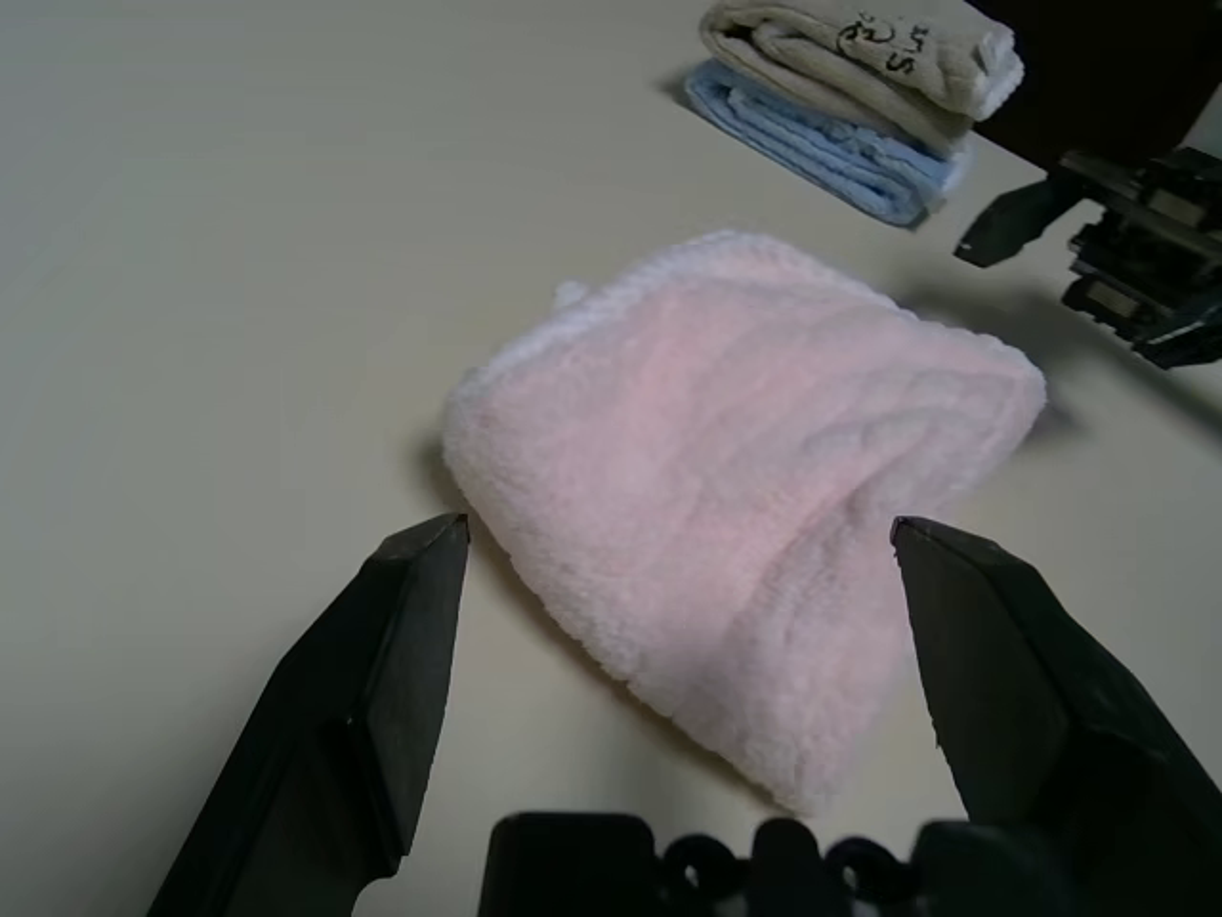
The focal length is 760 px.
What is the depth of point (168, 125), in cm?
27.3
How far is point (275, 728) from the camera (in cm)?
7.6
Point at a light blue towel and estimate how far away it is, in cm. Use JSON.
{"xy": [888, 180], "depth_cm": 42.2}
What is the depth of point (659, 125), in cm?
42.9
